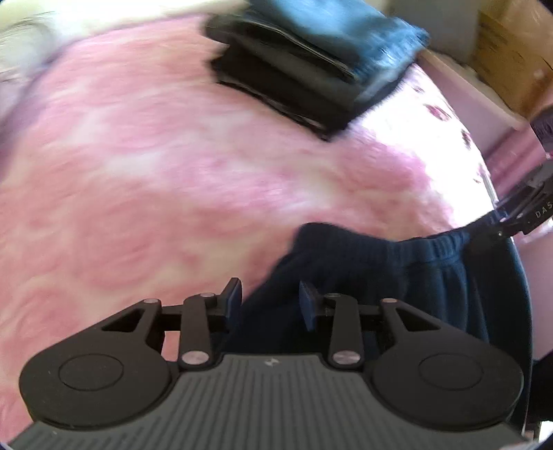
Which has more distance from the camera: pixel (291, 240) or pixel (390, 426)? Pixel (291, 240).
the camera and pixel (245, 251) more than 10 inches apart? Reply YES or NO. NO.
How far back from the lens is pixel (391, 286), in inches? 6.8 inches.
Of pixel (316, 325) and pixel (170, 221), which lies nearer to the camera? Pixel (316, 325).
Looking at this photo, what's the depth of pixel (82, 235), in inches? 7.5 inches.
What is the direct line distance between pixel (245, 251) and pixel (391, 286), in inches? 4.5 inches.
